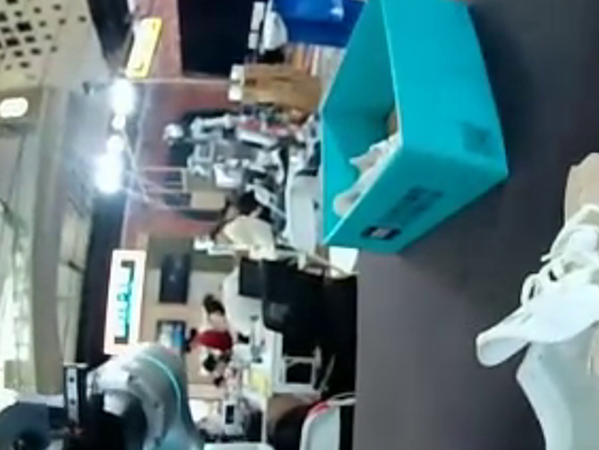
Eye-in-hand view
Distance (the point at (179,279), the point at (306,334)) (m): 5.34
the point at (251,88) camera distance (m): 5.44
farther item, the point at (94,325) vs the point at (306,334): point at (94,325)
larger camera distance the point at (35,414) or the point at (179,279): point at (179,279)
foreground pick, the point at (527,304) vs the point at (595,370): point at (595,370)
